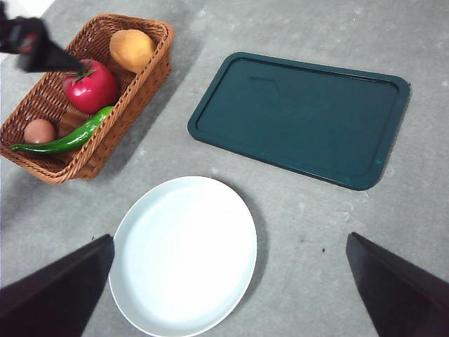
[request] With y measured upward from the image's bottom edge, which of the green pepper near (74,140) or the tomato near (91,89) comes first when sorting by y ascending?
[reply] the green pepper
[request] Which is safer from a crop that removes the bottom part of the photo, the green pepper near (74,140) or the tomato near (91,89)?
[reply] the tomato
[request] From the wrist camera's view, if the gripper slides left, is it moving toward or away from the tomato near (91,89)?
[reply] toward
[request] When the gripper slides sideways to push the tomato near (91,89), which side of the gripper leads, right or left, from the camera's view?
[reply] left
